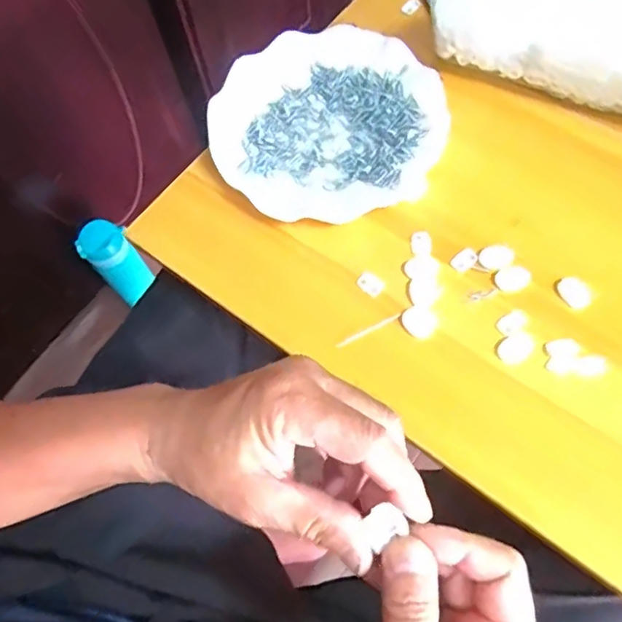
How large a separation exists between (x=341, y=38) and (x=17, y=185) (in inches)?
20.19

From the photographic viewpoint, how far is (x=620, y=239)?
1.346ft

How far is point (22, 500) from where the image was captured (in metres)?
0.31

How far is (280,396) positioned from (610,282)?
0.894ft

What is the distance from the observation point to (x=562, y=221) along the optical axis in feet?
1.36

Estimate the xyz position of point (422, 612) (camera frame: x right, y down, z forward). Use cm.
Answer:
(4.7, 12.8, 23.9)

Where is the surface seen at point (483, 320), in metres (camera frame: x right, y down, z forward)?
(0.119, 0.007, 0.391)

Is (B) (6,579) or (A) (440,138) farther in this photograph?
(A) (440,138)

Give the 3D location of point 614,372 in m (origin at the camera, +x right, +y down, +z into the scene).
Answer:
(0.203, 0.041, 0.378)

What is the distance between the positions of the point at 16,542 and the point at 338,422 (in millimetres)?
270

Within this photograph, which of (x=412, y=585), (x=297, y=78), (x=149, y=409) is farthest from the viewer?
(x=297, y=78)

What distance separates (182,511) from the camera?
0.40 meters

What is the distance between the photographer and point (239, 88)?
0.46 metres

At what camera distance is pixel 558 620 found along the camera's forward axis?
0.37 meters

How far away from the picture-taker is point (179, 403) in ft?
0.94

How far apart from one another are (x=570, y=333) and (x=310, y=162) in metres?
0.23

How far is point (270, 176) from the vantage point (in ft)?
1.43

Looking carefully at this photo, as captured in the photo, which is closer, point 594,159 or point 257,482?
point 257,482

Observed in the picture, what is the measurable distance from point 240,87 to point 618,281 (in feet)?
1.07

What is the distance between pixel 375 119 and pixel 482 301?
0.17m

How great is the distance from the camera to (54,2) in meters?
0.64

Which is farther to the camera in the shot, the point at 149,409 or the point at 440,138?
the point at 440,138

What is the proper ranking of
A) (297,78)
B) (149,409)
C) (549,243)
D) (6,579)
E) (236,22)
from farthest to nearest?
(236,22), (297,78), (549,243), (6,579), (149,409)
